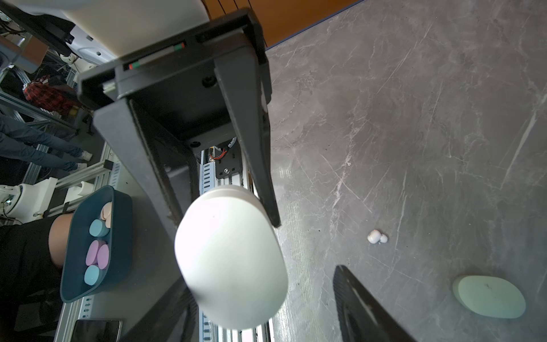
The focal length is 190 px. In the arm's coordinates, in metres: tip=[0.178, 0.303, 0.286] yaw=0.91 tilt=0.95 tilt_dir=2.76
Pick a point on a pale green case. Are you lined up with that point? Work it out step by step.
Pale green case: at (487, 295)
Going straight down, the gripper lands at: (265, 274)
Gap right in the image ≈ 0.192 m
Gap up in the image ≈ -0.032 m
Image right, in the arm's axes = (cos(yaw), sin(yaw)) = (cos(0.91), sin(0.91)) = (0.614, 0.790)
Image up, in the arm's axes = (-sin(yaw), cos(yaw)) = (-0.790, 0.614)
Move = gap right * image right + gap up * image up = 0.192 * (0.614, 0.790) + (-0.032) * (-0.790, 0.614) = (0.143, 0.132) m
New position = tip + move = (0.178, 0.303) + (0.143, 0.132) = (0.321, 0.435) m
Distance to move = sqrt(0.143^2 + 0.132^2) = 0.195 m
Lined up (within 0.02 m)? 0.195 >= 0.02, so no
